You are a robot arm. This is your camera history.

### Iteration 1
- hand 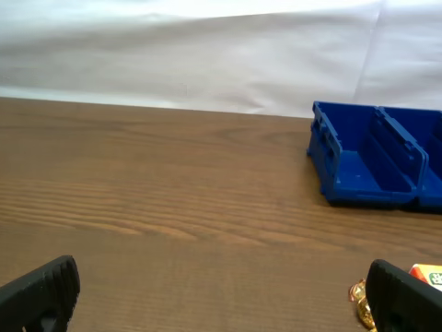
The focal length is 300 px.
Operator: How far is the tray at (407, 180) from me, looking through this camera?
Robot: 35.8 centimeters.
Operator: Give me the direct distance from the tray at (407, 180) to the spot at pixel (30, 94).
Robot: 70.1 centimeters.
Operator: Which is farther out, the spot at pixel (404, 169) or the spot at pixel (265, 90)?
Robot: The spot at pixel (265, 90).

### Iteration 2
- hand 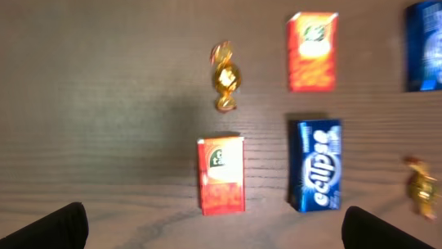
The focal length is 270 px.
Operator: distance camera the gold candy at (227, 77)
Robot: 21.7 centimeters.
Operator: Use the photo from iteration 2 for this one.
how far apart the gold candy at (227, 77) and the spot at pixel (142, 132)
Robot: 8.3 centimeters.
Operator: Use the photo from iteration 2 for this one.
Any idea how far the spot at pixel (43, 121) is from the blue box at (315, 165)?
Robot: 21.6 centimeters.
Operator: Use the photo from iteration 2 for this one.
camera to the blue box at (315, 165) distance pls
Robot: 21.4 centimeters.
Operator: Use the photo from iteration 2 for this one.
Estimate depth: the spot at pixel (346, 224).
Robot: 9.2 centimeters.
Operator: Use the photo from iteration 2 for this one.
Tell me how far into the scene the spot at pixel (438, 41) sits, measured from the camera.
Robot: 23.2 centimeters.
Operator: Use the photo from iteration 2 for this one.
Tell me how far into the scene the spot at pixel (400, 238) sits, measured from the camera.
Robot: 6.9 centimeters.
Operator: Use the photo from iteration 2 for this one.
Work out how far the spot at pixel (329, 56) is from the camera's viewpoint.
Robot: 23.5 centimeters.
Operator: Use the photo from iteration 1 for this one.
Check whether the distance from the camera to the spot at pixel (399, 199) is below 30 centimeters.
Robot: No.
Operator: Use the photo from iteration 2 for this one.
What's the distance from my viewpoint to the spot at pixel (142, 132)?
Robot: 21.7 centimeters.
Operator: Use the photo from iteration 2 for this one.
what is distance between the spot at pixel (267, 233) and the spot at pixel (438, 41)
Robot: 22.1 centimeters.
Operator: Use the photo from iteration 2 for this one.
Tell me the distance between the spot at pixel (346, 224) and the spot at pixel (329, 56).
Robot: 17.9 centimeters.
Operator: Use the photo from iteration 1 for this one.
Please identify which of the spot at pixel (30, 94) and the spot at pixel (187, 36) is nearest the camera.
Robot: The spot at pixel (187, 36).
